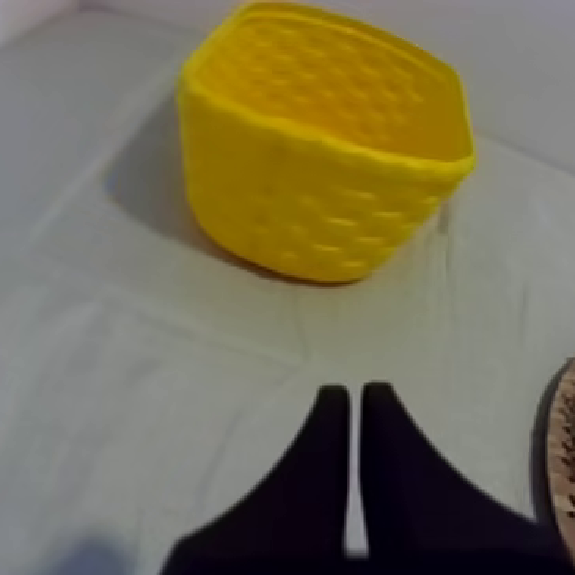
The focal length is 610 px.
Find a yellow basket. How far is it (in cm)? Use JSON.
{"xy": [322, 113], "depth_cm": 53.8}
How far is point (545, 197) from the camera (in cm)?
62.3
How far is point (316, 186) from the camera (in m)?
0.36
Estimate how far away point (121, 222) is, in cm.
41.7
